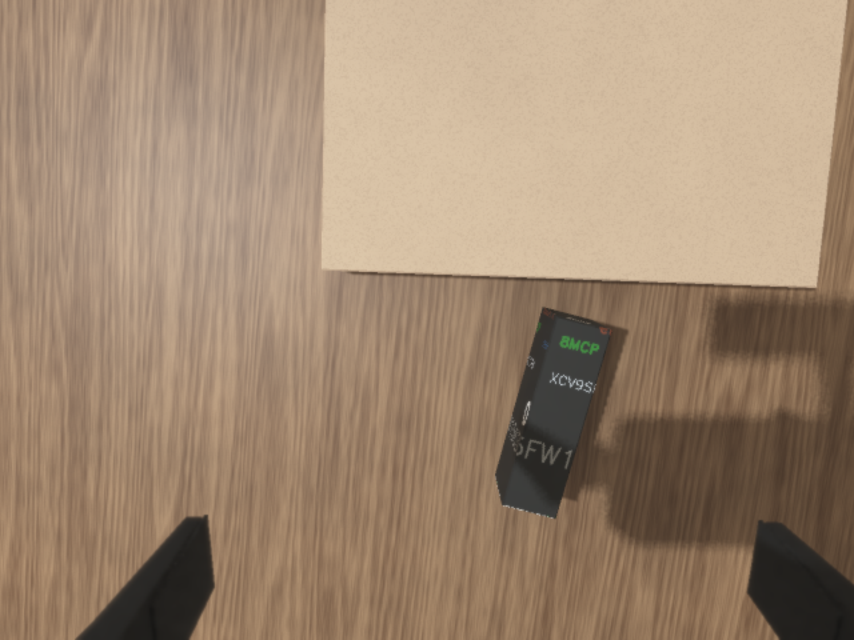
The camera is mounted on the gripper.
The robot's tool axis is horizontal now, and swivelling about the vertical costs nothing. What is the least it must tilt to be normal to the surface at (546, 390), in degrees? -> 90 degrees.
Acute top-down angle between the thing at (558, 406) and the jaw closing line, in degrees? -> 76 degrees.
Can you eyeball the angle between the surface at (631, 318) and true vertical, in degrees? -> 90 degrees.
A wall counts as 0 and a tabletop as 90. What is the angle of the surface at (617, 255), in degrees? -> 90 degrees.
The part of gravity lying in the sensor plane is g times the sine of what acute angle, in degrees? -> 7 degrees.
